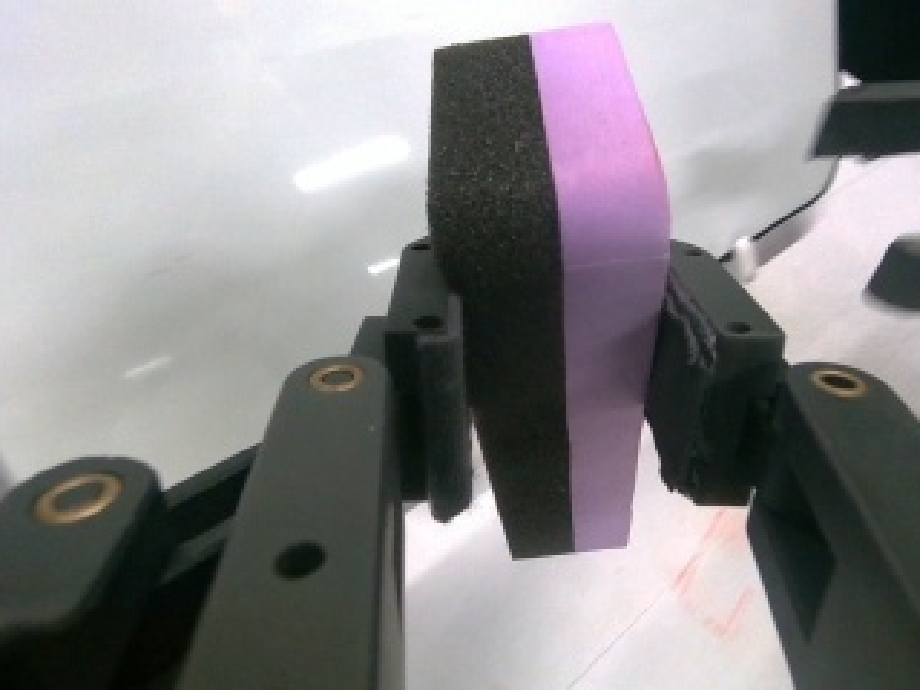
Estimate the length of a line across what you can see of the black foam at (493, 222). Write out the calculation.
Physical size: about 10.6 cm
Edge pixels: (468, 43), (541, 553)
Apparent size = sqrt((541 - 468)^2 + (553 - 43)^2) = 515 px
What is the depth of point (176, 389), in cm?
15.5
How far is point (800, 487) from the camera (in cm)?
7.6
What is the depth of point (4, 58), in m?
0.124
